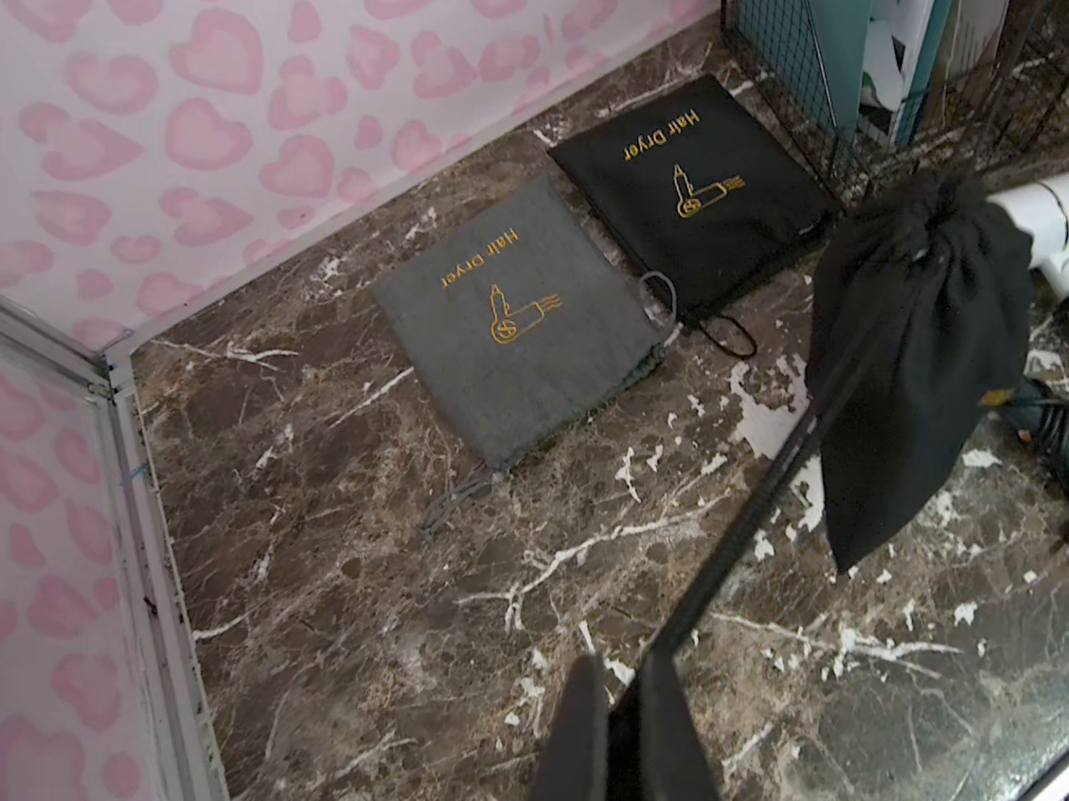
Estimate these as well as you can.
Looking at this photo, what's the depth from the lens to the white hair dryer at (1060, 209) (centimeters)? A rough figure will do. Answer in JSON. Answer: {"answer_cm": 52}
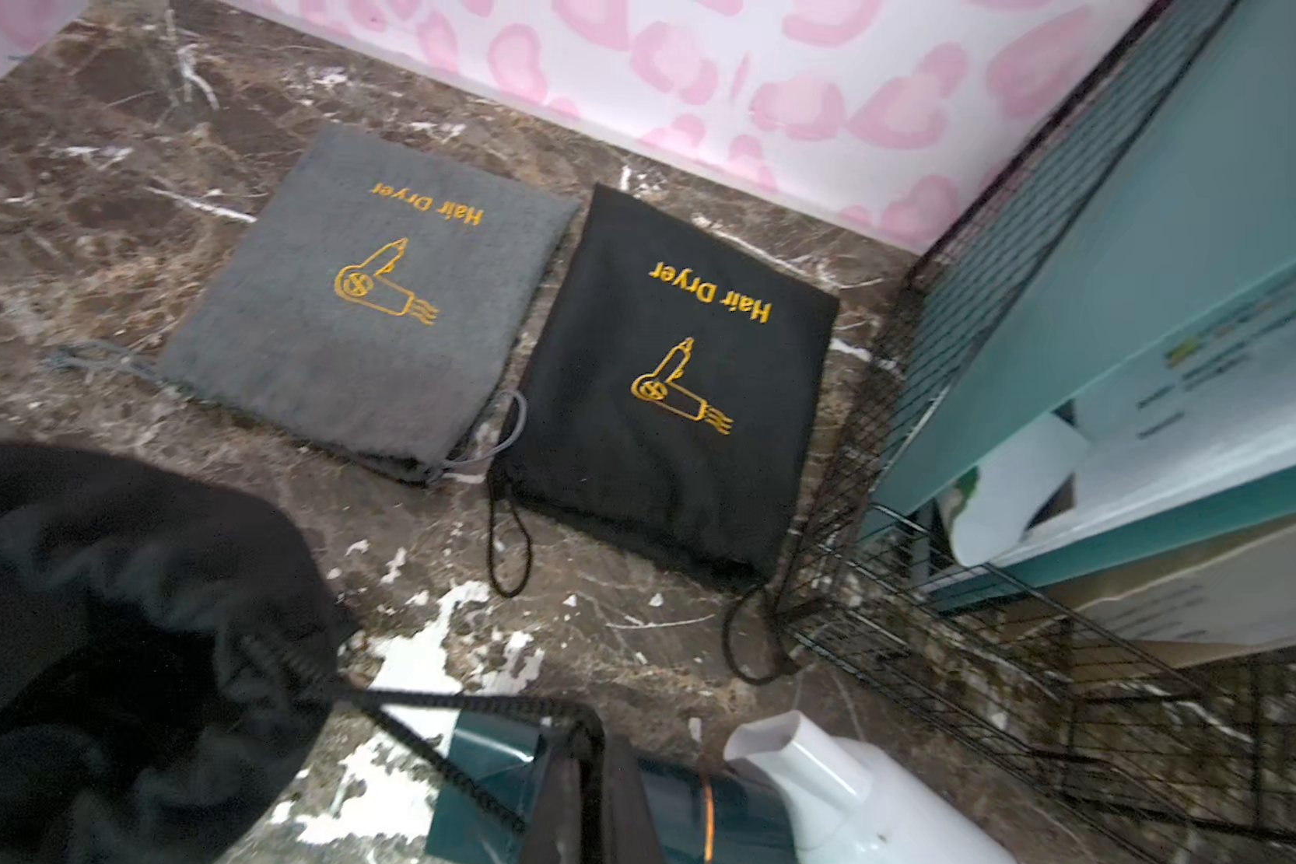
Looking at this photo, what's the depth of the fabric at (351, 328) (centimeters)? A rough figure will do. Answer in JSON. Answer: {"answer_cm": 35}
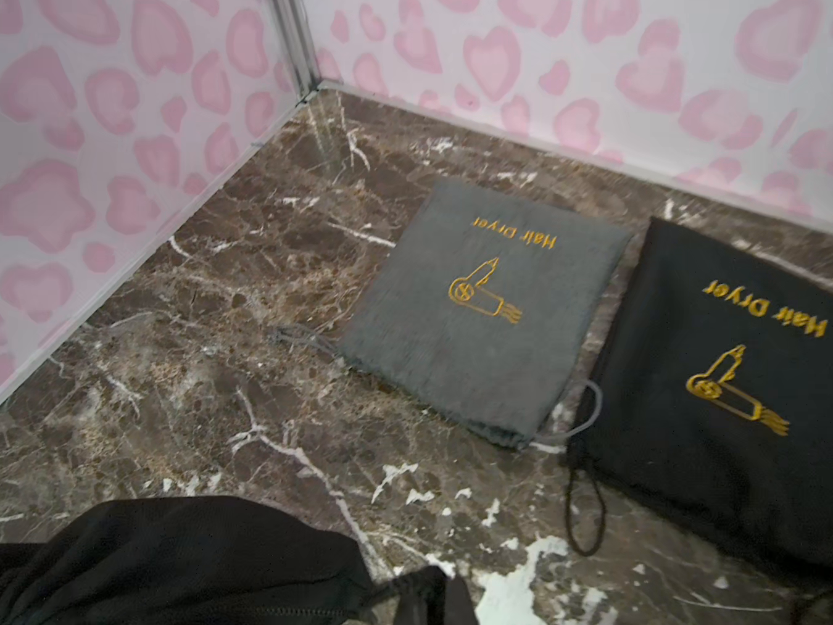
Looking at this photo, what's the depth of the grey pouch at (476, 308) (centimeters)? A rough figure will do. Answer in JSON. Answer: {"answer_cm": 39}
